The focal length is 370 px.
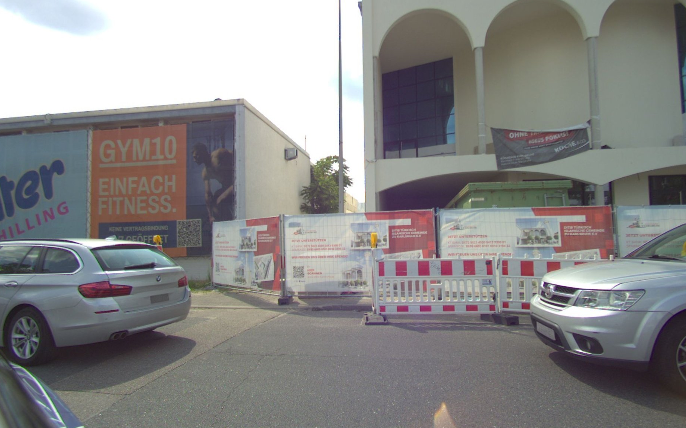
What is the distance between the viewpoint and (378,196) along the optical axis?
15.5 metres

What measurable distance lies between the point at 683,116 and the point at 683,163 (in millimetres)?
3293

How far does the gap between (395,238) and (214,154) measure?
11.5 m

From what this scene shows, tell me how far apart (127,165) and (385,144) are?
13587mm

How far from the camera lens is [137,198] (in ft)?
56.3

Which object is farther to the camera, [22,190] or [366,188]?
[22,190]

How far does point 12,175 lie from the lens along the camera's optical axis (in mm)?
18290

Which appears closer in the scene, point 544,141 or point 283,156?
point 544,141

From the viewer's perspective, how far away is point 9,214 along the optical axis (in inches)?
718

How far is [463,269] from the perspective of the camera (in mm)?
6516

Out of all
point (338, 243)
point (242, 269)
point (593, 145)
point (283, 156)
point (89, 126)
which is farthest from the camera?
point (283, 156)

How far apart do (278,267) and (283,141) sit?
46.8 ft

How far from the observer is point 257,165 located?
57.4 feet

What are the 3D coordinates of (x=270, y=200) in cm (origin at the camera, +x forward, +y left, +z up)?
(1917, 375, 70)

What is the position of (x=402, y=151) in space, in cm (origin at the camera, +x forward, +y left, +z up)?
(2161, -350, 354)

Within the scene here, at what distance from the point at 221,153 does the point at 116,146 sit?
17.6 ft

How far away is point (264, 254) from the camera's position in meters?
8.99

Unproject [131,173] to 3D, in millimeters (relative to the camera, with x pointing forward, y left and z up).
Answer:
(17307, 9929, 1851)

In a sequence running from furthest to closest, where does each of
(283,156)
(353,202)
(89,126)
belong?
(353,202), (283,156), (89,126)

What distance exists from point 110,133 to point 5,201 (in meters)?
6.50

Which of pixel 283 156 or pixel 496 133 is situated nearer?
pixel 496 133

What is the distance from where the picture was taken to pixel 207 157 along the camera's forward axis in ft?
54.9

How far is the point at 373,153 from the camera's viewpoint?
1535cm
